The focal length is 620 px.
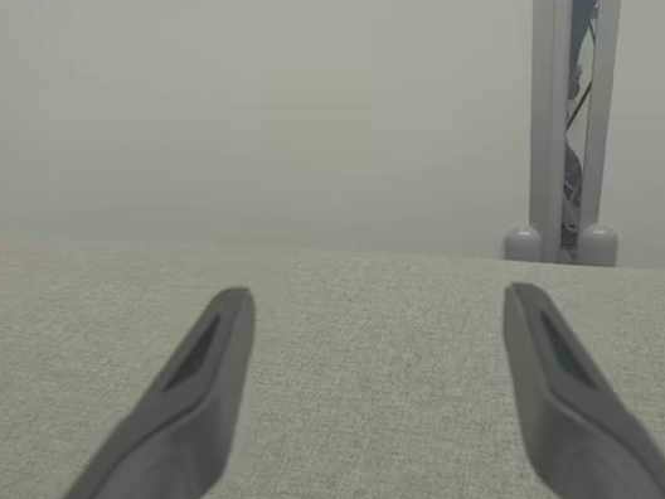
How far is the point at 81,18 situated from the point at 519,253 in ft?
1.742

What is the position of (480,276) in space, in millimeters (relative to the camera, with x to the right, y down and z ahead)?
(89, 16, 369)

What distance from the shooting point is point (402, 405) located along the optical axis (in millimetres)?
263

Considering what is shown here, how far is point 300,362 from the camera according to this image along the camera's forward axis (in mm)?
299

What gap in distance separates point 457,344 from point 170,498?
0.784 feet

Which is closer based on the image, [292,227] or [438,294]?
[438,294]

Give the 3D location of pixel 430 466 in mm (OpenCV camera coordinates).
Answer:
(37, 82, 232)

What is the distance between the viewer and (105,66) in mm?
696

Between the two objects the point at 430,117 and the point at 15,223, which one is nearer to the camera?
the point at 430,117

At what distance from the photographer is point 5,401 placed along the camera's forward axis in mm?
303

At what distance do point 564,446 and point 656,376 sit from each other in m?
0.216

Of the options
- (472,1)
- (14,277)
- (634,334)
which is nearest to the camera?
(634,334)

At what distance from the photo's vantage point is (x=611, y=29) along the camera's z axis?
535mm

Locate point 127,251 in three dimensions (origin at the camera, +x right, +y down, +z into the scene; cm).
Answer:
(-14.9, 0.2, 46.4)

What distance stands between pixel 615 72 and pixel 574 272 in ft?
0.931

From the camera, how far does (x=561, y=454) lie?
0.261 ft

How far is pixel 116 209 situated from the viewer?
2.618 feet

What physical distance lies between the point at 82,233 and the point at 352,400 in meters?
0.664

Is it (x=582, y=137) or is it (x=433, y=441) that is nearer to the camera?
(x=433, y=441)

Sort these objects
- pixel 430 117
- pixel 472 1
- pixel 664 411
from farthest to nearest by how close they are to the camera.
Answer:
1. pixel 430 117
2. pixel 472 1
3. pixel 664 411

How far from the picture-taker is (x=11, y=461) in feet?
0.870

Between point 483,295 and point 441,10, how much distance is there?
0.327 meters

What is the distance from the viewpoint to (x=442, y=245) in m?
0.688
